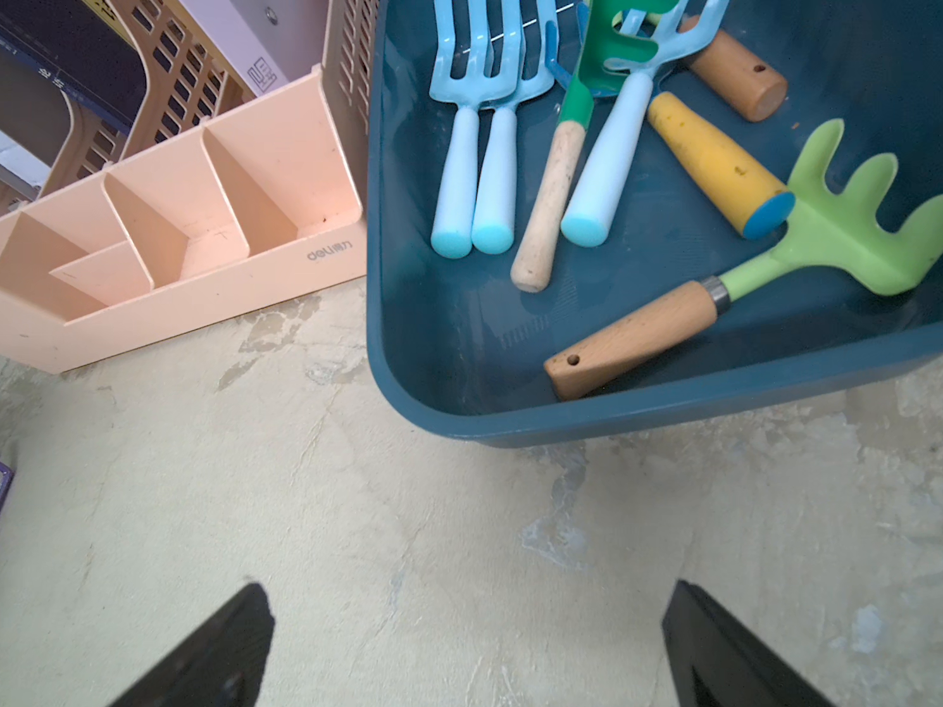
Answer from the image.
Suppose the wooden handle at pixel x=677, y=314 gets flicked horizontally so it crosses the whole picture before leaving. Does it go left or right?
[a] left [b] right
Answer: [a] left
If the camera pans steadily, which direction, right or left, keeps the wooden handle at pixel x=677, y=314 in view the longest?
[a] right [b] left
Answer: [a] right
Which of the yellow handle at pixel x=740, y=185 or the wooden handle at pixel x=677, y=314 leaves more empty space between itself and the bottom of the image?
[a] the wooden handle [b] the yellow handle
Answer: [b] the yellow handle
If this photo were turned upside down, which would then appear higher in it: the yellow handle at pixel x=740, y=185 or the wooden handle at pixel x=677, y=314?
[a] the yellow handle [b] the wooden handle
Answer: [b] the wooden handle
